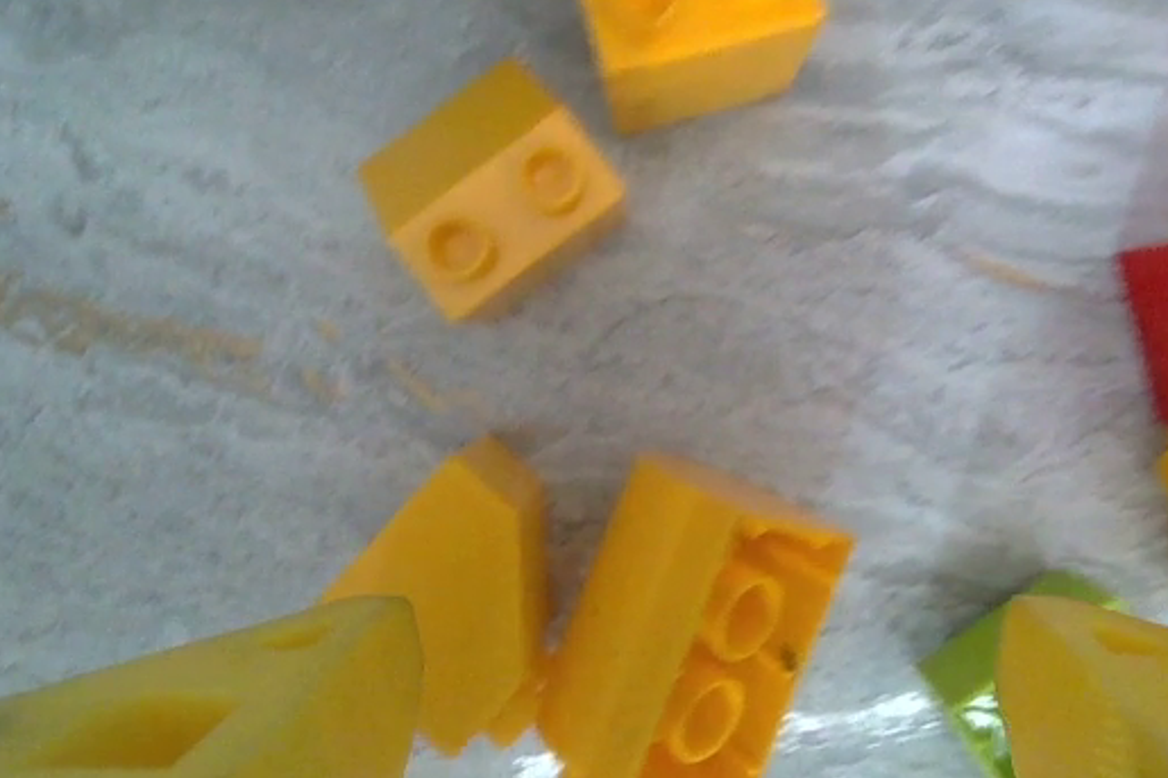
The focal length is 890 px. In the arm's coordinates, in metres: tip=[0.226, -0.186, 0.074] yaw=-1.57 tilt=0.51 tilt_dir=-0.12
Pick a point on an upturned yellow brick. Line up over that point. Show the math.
Upturned yellow brick: pixel (708, 620)
Going straight down, the gripper lands at: (694, 581)
Gap right in the picture: about 0.003 m
Gap up in the picture: about -0.007 m
Picture right, in the arm's axes = (cos(yaw), sin(yaw)) = (cos(-1.57), sin(-1.57)) = (0.001, -1.000)
Picture up, in the arm's axes = (-sin(yaw), cos(yaw)) = (1.000, 0.001)
Move = gap right * picture right + gap up * picture up = 0.003 * (0.001, -1.000) + (-0.007) * (1.000, 0.001) = (-0.007, -0.003) m
New position = tip + move = (0.226, -0.186) + (-0.007, -0.003) = (0.219, -0.189) m
Length of the move = sqrt((-0.007)^2 + (-0.003)^2) = 0.008 m
Lined up before moving (within 0.02 m)? 0.008 < 0.02, so yes
